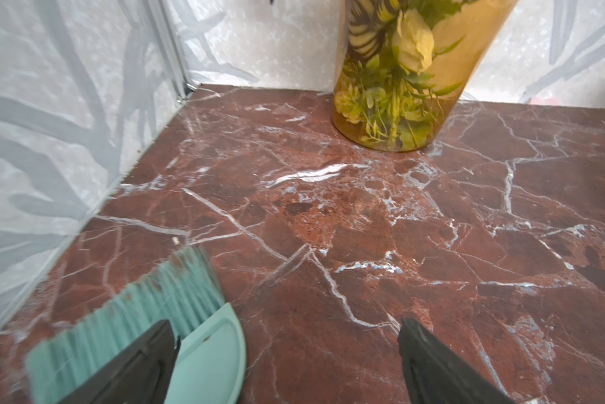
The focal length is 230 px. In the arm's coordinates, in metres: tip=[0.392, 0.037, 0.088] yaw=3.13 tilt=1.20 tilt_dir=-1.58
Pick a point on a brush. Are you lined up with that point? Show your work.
Brush: at (177, 293)
Going straight down, the gripper lands at: (287, 364)
Offset right in the image ~ -0.083 m
Offset up in the image ~ 0.041 m
Image right, in the arm's axes = (cos(yaw), sin(yaw)) = (cos(3.13), sin(3.13)) = (-1.000, 0.012)
Image up, in the arm's axes = (-sin(yaw), cos(yaw)) = (-0.012, -1.000)
Move = offset right * image right + offset up * image up = -0.083 * (-1.000, 0.012) + 0.041 * (-0.012, -1.000) = (0.083, -0.042) m
New position = tip + move = (0.392, 0.037) + (0.083, -0.042) = (0.475, -0.005) m
Distance to move = sqrt(0.083**2 + (-0.042)**2) = 0.093 m
Lined up (within 0.02 m)? 0.093 >= 0.02, so no
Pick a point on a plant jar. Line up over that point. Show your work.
Plant jar: at (411, 45)
Going straight down, the gripper lands at: (287, 364)
Offset right in the image ~ 0.117 m
Offset up in the image ~ 0.209 m
Image right, in the arm's axes = (cos(yaw), sin(yaw)) = (cos(3.13), sin(3.13)) = (-1.000, 0.012)
Image up, in the arm's axes = (-sin(yaw), cos(yaw)) = (-0.012, -1.000)
Move = offset right * image right + offset up * image up = 0.117 * (-1.000, 0.012) + 0.209 * (-0.012, -1.000) = (-0.120, -0.208) m
New position = tip + move = (0.392, 0.037) + (-0.120, -0.208) = (0.272, -0.171) m
Distance to move = sqrt((-0.120)**2 + (-0.208)**2) = 0.240 m
Lined up before the move (within 0.02 m)? 0.240 >= 0.02, so no
